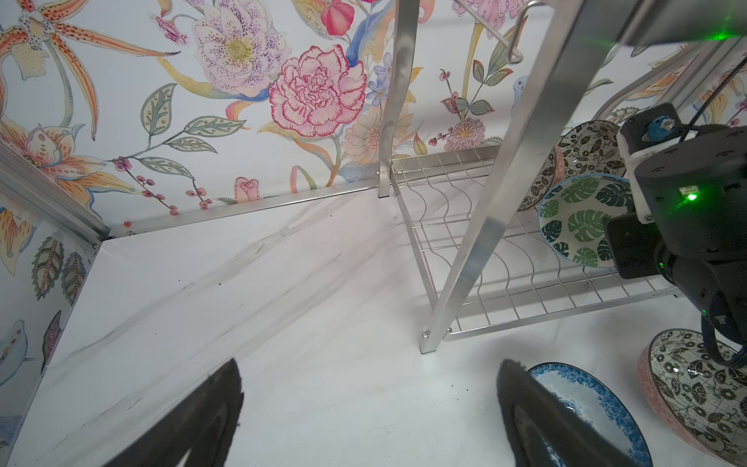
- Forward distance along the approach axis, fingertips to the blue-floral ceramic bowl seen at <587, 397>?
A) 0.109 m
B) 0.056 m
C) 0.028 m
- A) 0.109 m
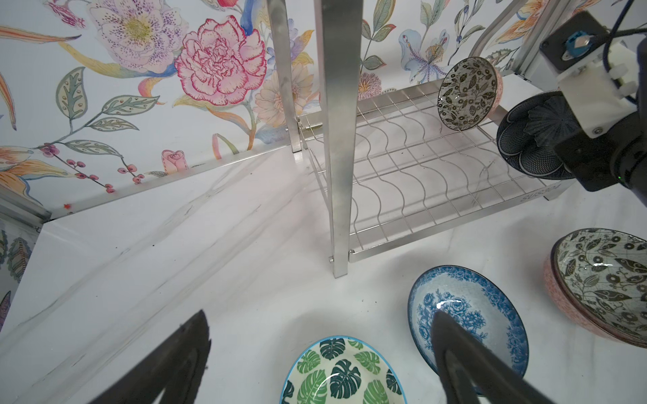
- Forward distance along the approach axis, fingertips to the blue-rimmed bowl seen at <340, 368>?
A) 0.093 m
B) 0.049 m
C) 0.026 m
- A) 0.093 m
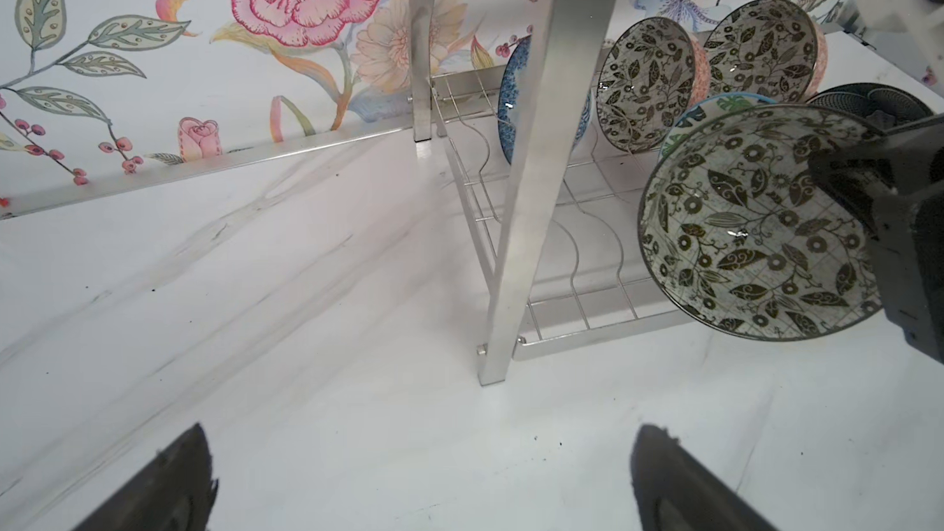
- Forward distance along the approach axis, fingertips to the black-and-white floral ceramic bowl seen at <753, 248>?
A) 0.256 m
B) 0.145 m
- B) 0.145 m
